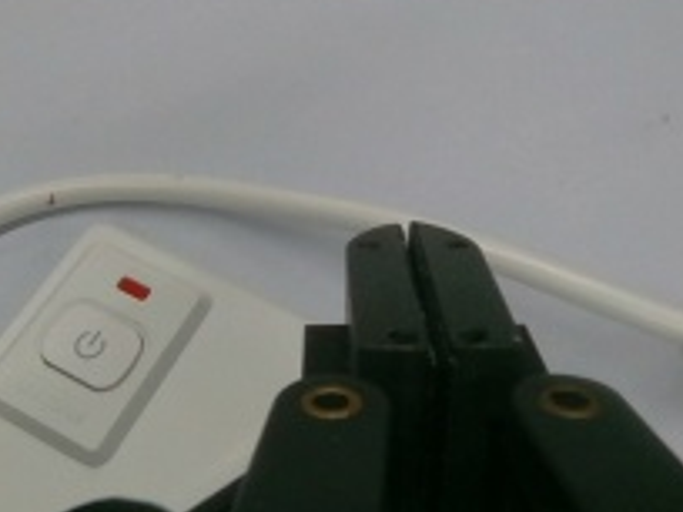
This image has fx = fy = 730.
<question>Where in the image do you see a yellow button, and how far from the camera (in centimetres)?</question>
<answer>I don't see a yellow button.</answer>
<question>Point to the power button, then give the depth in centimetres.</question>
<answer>(98, 346), 13.6 cm</answer>
